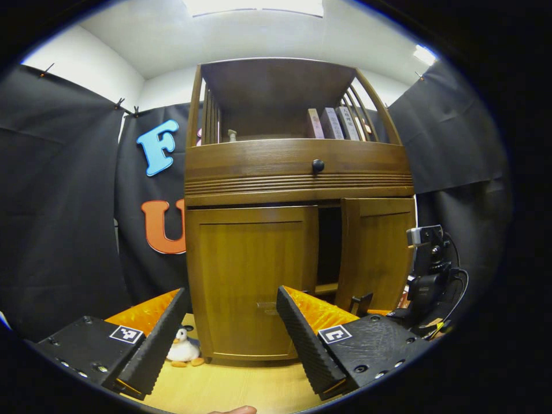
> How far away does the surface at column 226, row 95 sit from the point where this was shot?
Somewhere near 614mm.
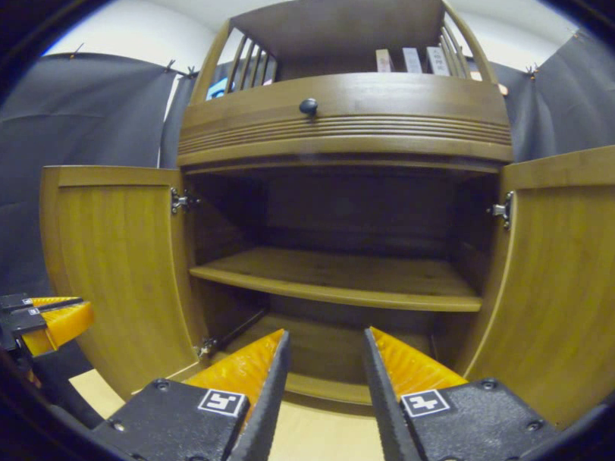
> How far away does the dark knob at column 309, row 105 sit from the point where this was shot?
Somewhere near 305mm.
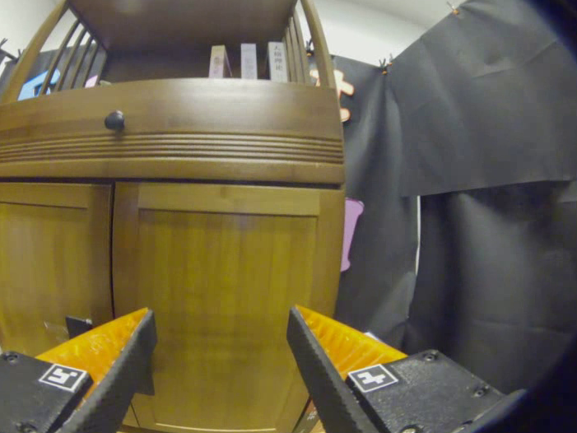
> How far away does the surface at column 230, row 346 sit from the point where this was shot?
Somewhere near 282mm.
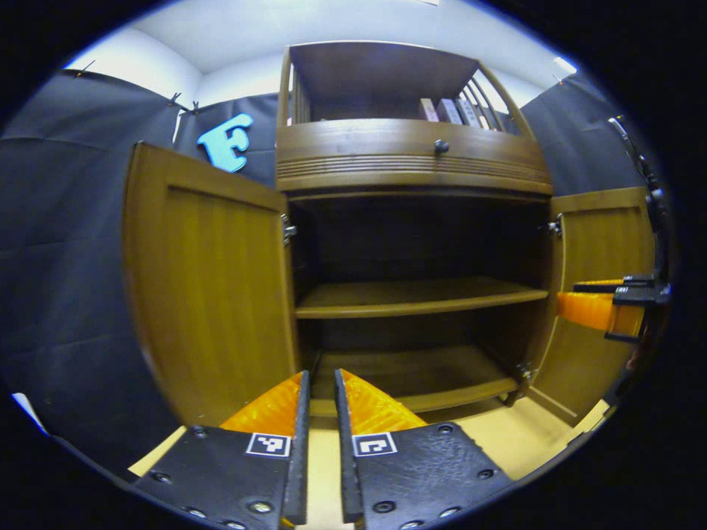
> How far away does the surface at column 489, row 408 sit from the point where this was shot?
Somewhere near 465mm.
